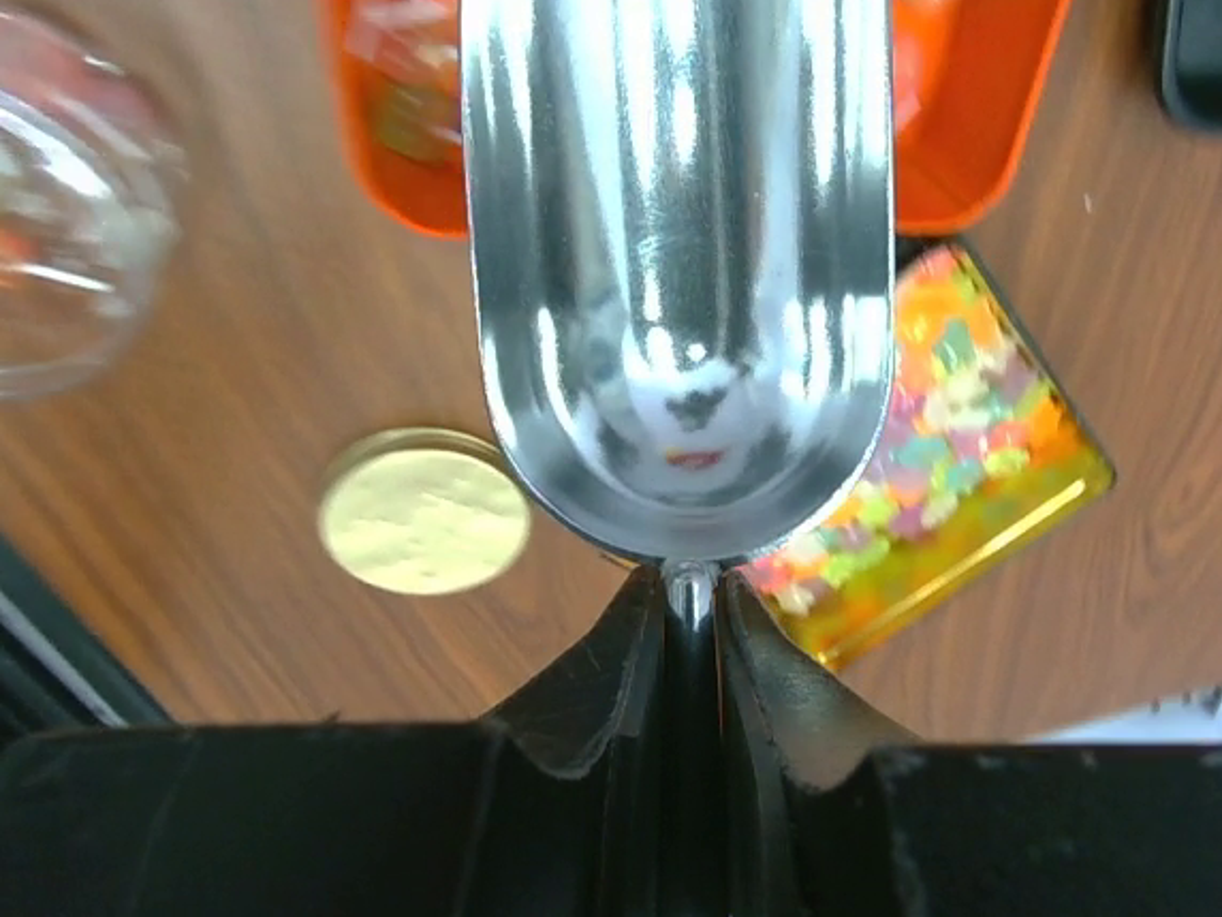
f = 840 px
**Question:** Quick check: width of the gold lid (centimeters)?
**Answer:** 8 cm

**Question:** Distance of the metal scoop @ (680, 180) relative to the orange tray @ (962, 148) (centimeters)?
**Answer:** Roughly 18 cm.

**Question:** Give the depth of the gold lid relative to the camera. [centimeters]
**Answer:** Looks like 34 cm.

